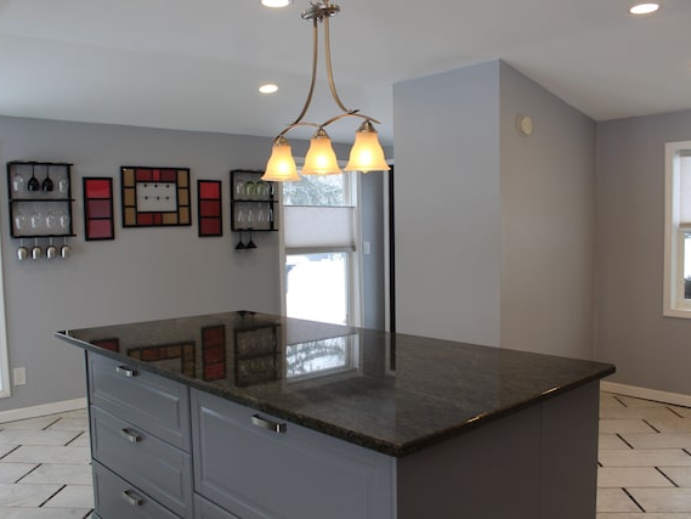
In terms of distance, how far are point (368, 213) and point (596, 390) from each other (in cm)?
445

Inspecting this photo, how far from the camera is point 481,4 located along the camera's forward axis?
8.26 ft

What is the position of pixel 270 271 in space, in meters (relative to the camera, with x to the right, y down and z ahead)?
(-0.68, 0.11, 5.60)

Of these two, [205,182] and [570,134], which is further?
[205,182]

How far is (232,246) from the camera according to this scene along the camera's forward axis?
5.37 metres

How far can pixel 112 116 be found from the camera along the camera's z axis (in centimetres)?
447

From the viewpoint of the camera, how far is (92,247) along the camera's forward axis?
4670 mm

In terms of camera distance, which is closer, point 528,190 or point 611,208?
point 528,190

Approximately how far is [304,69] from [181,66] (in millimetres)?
682

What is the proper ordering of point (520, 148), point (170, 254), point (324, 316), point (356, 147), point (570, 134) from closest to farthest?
point (356, 147) < point (520, 148) < point (570, 134) < point (170, 254) < point (324, 316)

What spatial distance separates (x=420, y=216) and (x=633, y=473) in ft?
6.04

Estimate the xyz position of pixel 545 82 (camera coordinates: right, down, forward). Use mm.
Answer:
(1207, -1068, 3681)

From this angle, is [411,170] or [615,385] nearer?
[411,170]

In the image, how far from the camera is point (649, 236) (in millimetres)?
4510

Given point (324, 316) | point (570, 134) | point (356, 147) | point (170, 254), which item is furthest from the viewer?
point (324, 316)

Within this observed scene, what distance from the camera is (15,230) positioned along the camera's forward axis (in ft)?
14.1

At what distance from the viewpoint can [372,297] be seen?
6371 mm

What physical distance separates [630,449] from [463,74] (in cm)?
240

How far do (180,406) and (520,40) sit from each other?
2278 millimetres

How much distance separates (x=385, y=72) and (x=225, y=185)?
2208mm

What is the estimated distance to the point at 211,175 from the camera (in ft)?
17.2

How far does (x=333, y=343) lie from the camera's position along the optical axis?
2.45 meters

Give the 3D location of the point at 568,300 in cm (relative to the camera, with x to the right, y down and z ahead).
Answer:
(155, 29, 425)
